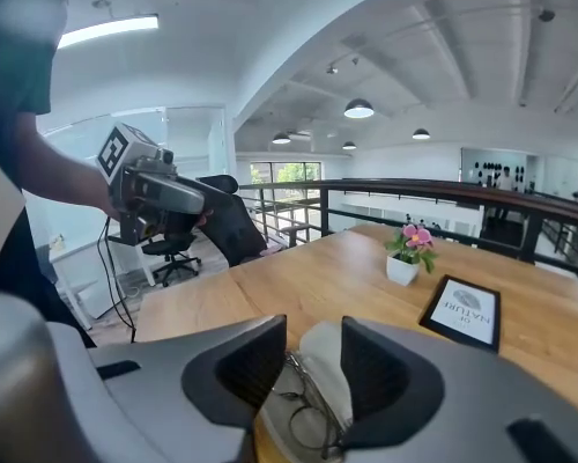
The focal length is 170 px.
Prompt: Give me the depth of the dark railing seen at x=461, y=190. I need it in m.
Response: Approx. 0.51 metres

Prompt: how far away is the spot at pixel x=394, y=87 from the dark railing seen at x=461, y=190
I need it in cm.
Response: Approx. 470 centimetres

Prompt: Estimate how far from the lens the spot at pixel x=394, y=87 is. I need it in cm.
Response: Approx. 314 centimetres

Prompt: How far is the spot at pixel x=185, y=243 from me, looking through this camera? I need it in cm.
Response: Approx. 217 centimetres

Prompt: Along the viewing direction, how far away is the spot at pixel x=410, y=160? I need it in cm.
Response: Approx. 469 centimetres

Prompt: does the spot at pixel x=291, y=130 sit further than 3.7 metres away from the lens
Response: Yes

